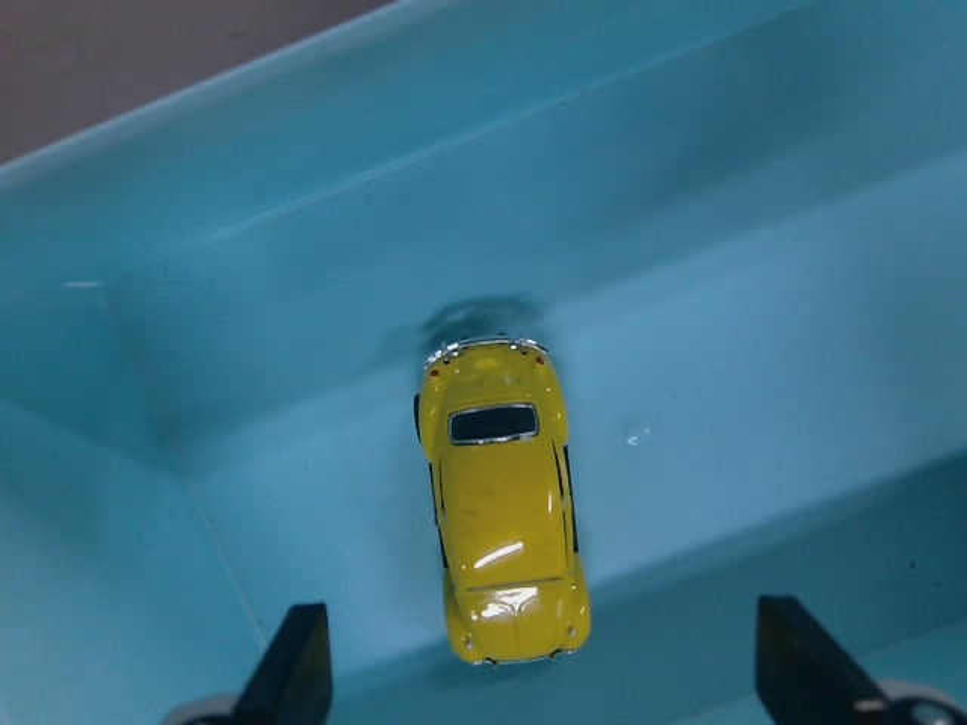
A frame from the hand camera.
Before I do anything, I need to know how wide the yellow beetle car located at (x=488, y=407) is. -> around 4.1 centimeters
